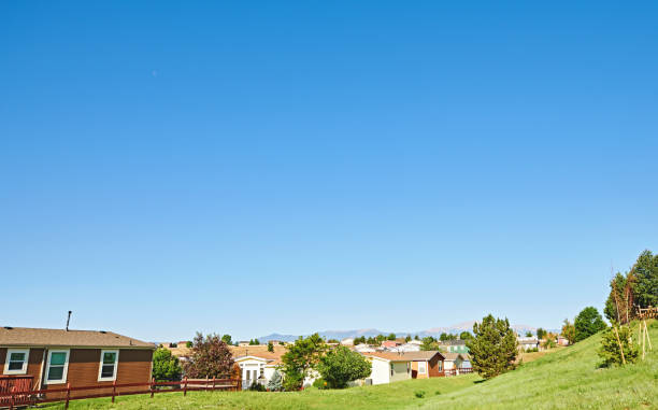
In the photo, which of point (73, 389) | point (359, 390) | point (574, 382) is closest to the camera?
point (574, 382)

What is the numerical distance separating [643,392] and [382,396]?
2712 centimetres

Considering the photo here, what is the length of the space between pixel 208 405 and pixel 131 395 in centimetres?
863

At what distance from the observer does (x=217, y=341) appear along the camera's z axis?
51844 mm

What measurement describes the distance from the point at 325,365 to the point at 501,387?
91.7 feet

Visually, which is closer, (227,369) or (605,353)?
(605,353)

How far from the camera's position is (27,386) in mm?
28000

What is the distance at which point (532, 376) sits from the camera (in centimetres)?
3133

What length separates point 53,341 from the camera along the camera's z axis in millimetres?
31062

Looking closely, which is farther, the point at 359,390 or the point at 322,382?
the point at 322,382

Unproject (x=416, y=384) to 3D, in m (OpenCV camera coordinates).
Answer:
(9.30, 19.06, 48.00)

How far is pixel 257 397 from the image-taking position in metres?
31.3

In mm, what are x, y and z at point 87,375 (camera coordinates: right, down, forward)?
(-17152, 12071, 32125)

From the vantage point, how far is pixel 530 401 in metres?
18.0

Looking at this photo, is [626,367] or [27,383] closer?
[626,367]

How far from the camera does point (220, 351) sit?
5106 centimetres

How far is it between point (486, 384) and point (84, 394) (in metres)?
29.9

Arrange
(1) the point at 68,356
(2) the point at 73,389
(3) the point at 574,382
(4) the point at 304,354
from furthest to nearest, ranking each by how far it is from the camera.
(4) the point at 304,354 → (1) the point at 68,356 → (2) the point at 73,389 → (3) the point at 574,382

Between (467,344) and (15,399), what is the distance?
139 ft

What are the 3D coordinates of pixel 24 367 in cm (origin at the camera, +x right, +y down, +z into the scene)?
(-1964, 1046, 2912)

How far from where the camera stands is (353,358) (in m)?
52.8

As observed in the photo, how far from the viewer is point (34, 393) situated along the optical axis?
79.8ft

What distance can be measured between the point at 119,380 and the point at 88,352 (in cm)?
330
